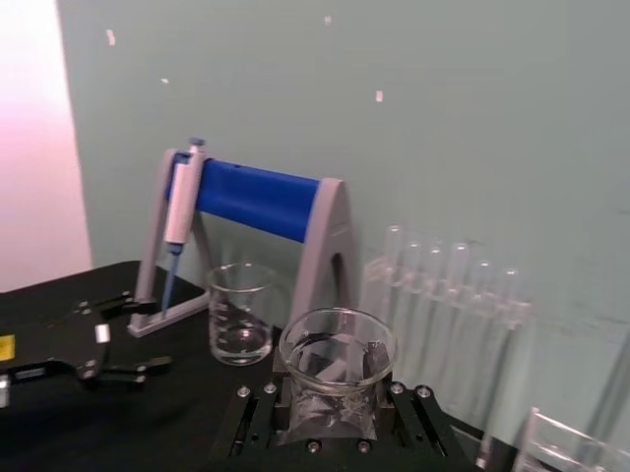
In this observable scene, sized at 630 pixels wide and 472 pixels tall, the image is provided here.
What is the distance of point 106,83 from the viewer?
2.626 ft

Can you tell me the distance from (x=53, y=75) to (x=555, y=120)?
3.289 ft

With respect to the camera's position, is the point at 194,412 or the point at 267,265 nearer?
the point at 194,412

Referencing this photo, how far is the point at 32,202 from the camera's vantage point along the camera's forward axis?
2.974ft

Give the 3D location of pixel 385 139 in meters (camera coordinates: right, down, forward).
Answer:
(0.084, -0.112, 0.446)

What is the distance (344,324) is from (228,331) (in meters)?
0.387

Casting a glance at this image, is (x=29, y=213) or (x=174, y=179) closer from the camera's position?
(x=174, y=179)

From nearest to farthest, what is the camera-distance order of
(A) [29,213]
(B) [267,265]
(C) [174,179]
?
(C) [174,179], (B) [267,265], (A) [29,213]

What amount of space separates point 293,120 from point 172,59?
28.9cm

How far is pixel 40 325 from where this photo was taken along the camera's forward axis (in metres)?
0.345

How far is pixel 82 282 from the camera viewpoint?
2.359 feet

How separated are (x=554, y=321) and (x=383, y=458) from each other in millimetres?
354

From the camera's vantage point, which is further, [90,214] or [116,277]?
[90,214]

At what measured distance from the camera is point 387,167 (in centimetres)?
45.2

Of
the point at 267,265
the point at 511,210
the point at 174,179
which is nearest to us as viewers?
the point at 511,210

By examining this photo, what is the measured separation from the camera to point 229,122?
0.601 m

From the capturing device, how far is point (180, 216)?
1.639 ft

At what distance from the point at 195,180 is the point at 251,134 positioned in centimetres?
12.8

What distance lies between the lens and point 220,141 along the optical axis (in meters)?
0.625

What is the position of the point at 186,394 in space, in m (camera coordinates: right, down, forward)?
(-0.153, 0.193, 0.468)

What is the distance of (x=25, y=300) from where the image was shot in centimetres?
65.1

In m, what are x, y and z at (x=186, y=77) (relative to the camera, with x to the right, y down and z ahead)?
(-0.209, -0.265, 0.641)

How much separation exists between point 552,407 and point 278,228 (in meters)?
0.343
